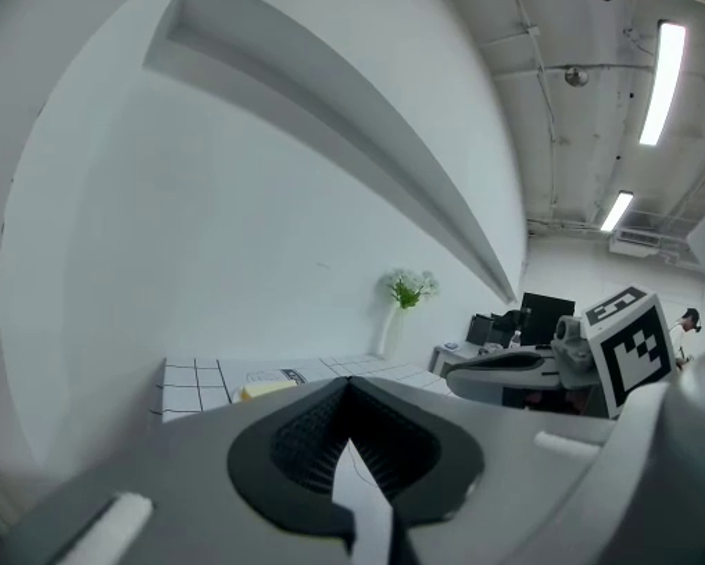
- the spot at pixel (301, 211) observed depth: 0.52 metres
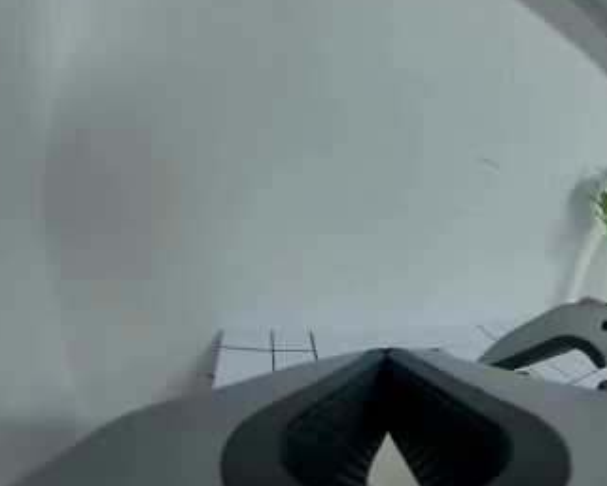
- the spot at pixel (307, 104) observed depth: 0.30 metres
